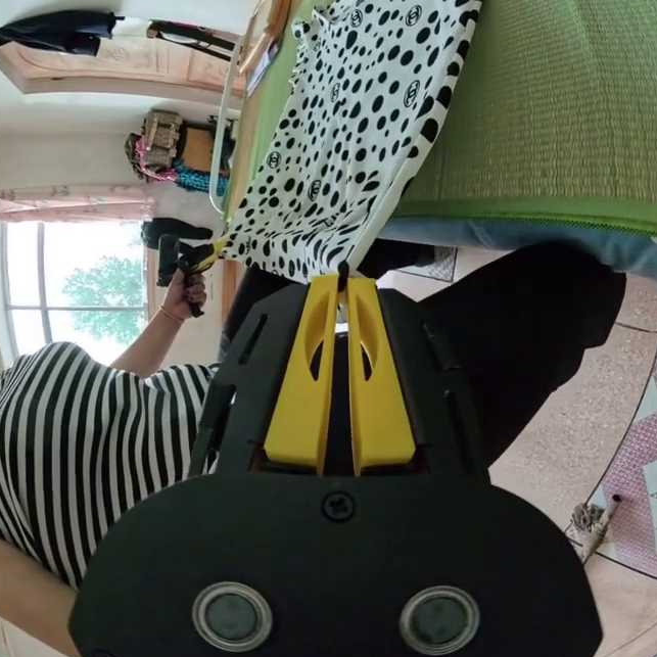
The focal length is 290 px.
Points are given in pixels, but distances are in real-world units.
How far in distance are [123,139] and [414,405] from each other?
362.3 centimetres

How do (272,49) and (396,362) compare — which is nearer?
(396,362)

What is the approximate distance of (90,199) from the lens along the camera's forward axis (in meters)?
2.247

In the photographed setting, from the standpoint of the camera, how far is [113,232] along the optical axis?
262.8 centimetres

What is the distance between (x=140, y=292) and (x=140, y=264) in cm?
35.4

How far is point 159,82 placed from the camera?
4.986 ft

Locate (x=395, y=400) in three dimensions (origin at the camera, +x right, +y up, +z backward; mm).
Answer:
(18, -19, -74)

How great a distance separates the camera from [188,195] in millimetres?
2757

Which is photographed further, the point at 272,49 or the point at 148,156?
the point at 148,156

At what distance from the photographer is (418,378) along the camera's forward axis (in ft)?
0.256

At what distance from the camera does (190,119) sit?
81.39 inches

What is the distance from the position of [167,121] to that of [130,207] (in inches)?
43.69

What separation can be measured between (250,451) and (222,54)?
2.018 m

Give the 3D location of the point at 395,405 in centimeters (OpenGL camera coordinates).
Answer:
(1.8, -2.0, -7.4)

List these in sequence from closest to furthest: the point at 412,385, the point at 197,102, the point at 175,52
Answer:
the point at 412,385, the point at 175,52, the point at 197,102

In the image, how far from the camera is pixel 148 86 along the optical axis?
4.942 feet

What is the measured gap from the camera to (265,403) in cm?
7.3

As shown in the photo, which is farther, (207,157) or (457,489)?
(207,157)

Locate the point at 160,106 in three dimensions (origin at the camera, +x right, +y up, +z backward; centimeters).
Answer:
(-152.3, 188.0, -177.3)

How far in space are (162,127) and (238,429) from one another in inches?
115.05

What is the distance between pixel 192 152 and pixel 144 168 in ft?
1.570

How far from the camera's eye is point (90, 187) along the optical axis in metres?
2.199

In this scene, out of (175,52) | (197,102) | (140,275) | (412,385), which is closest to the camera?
(412,385)
